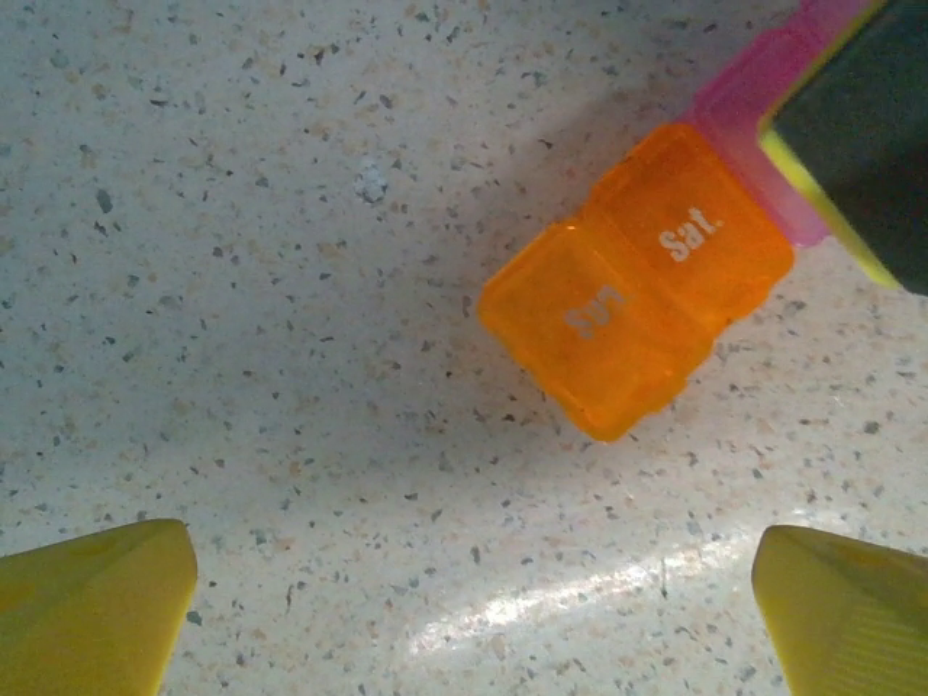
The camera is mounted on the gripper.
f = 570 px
Length of the end orange lid located at <614, 305> (longest side)?
[1] 5.6 centimetres
[2] 9.3 centimetres
[3] 25.0 centimetres
[4] 15.2 centimetres
1
Planning a pinch grasp: is the end orange lid located at <614, 305> narrower than the 8.1 centimetres finger gap?
[1] Yes
[2] No
1
What's the depth to the end orange lid located at <614, 305>?
[1] 24.9 centimetres
[2] 117.0 centimetres
[3] 54.0 centimetres
[4] 11.5 centimetres
4
